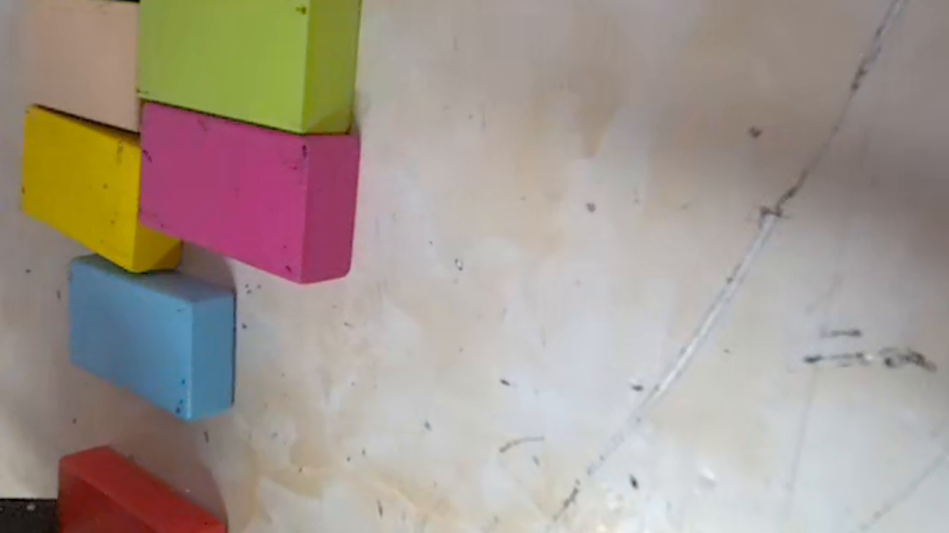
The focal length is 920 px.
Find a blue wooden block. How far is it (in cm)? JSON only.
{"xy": [152, 329], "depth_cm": 23.0}
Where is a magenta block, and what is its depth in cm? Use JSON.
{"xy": [254, 192], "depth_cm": 19.8}
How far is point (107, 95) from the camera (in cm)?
23.9
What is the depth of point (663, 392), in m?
0.15
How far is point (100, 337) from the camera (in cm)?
24.8
